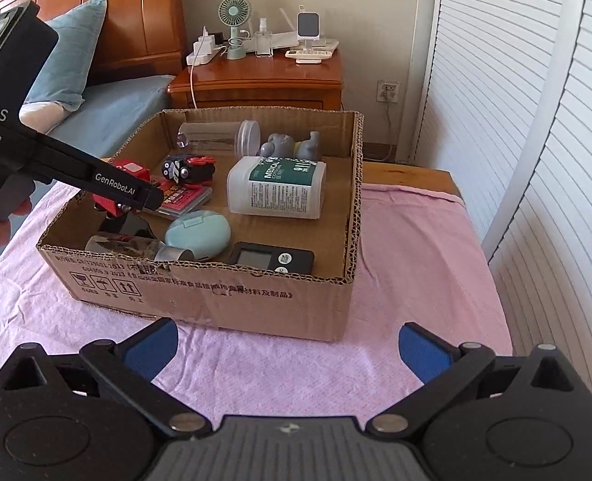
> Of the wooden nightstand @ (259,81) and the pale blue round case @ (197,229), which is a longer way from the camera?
The wooden nightstand.
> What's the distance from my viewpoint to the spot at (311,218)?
30.2 cm.
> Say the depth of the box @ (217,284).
21.3 cm.
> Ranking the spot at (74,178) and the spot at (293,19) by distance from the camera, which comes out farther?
The spot at (293,19).
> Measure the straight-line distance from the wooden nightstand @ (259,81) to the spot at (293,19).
42.3 cm.
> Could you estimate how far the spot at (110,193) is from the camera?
17.2 cm.
